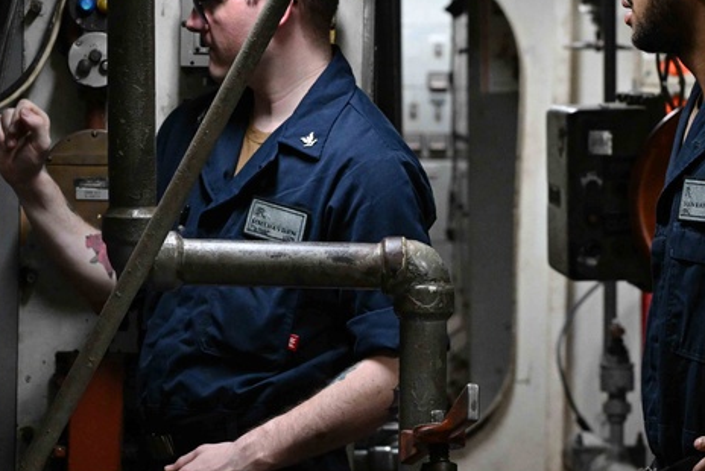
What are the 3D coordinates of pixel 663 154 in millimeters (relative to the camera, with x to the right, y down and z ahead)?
(578, -151, 3175)

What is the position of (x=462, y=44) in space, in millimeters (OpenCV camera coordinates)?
(439, -760, 6831)

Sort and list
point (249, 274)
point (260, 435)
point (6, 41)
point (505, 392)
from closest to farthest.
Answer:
point (249, 274), point (260, 435), point (6, 41), point (505, 392)

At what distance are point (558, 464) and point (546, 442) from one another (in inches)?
3.6

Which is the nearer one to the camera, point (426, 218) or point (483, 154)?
point (426, 218)

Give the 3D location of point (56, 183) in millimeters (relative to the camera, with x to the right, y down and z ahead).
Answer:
(-529, -94, 3103)

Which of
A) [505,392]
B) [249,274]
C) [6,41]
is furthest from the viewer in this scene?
[505,392]

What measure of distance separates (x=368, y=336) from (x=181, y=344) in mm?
298

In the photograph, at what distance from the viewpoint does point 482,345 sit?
6.25 m

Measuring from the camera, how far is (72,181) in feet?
10.3

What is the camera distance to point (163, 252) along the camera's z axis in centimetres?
191

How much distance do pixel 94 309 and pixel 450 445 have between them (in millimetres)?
1294

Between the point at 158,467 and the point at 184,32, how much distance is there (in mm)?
883

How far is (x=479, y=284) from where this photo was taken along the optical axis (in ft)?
20.5

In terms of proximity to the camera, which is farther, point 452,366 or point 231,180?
point 452,366

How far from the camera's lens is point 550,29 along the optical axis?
229 inches

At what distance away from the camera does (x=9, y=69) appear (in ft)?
10.5

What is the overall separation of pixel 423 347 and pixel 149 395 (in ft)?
2.37

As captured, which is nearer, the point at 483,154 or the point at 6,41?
the point at 6,41

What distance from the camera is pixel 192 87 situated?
3.19 metres

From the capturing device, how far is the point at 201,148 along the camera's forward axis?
5.73 ft

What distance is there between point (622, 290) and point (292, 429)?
143 inches

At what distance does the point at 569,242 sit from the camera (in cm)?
335
